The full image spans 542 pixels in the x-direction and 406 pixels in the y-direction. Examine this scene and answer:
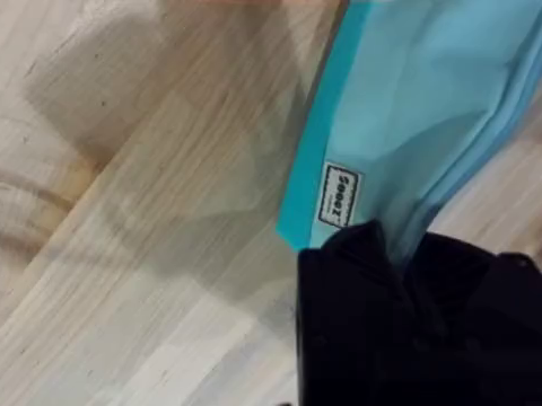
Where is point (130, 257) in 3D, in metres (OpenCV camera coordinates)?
(-0.078, 0.031, 0.233)

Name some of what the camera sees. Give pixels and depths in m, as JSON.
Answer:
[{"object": "little sewn label", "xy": [340, 197], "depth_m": 0.209}]

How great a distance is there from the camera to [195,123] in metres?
0.21

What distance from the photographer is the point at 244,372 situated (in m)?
0.30

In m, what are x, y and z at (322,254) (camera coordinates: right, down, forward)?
(0.020, 0.020, 0.161)

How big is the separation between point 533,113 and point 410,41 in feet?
0.57

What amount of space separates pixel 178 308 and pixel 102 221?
0.07 metres

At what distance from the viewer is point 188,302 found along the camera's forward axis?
0.26 meters

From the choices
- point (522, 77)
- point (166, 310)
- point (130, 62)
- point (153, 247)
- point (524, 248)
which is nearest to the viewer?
point (522, 77)

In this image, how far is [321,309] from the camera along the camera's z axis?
13.1 centimetres

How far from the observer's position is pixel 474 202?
0.997ft

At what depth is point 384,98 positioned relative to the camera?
0.18 m

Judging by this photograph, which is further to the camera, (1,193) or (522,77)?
(1,193)

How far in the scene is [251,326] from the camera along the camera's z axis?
0.28 metres

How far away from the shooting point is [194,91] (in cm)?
20.8

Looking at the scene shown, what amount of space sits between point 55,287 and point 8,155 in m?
0.07

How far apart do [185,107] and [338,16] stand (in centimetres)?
9.2

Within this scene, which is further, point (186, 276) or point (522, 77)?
point (186, 276)
